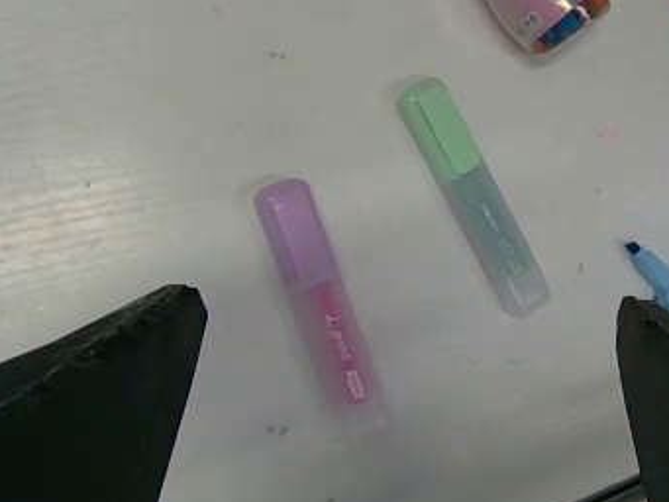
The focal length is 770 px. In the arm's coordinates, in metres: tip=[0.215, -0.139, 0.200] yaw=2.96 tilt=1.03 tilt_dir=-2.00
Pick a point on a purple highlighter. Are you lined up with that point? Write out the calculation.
Purple highlighter: pixel (316, 302)
Going straight down, the gripper lands at: (251, 303)
Gap right in the image ≈ 0.026 m
Gap up in the image ≈ 0.001 m
Image right, in the arm's axes = (cos(yaw), sin(yaw)) = (cos(2.96), sin(2.96)) = (-0.984, 0.181)
Image up, in the arm's axes = (-sin(yaw), cos(yaw)) = (-0.181, -0.984)
Move = gap right × image right + gap up × image up = 0.026 × (-0.984, 0.181) + 0.001 × (-0.181, -0.984) = (-0.026, 0.004) m
Target = tip + move = (0.215, -0.139) + (-0.026, 0.004) = (0.189, -0.135) m
Length of the move = √((-0.026)² + 0.004²) = 0.026 m
Lined up (within 0.02 m)? 0.026 ≥ 0.02, so no
